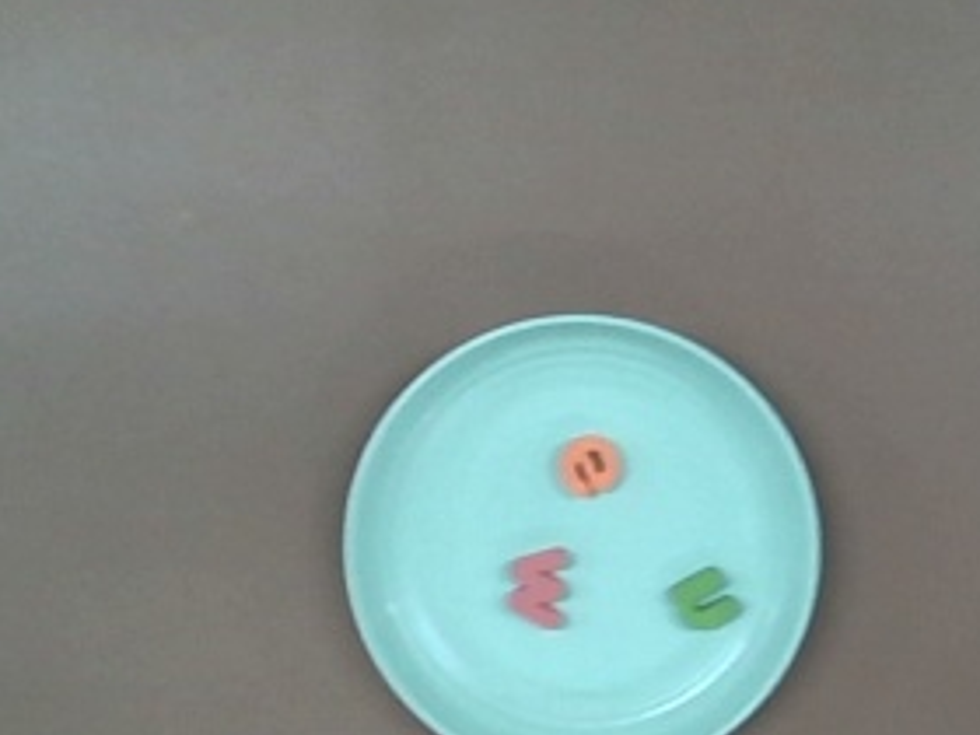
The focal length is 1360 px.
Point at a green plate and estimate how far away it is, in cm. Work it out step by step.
Location: (428, 631)
Edge pixels: (344, 549), (820, 549)
Span in the image = 820 − 344 = 476 px
True span ≈ 20.0 cm
Depth = focal length × true span / span in the image = 1360 × 20.0 / 476 = 57.1 cm
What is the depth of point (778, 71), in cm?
56.0
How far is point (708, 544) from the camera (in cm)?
58.4
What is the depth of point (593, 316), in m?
0.56
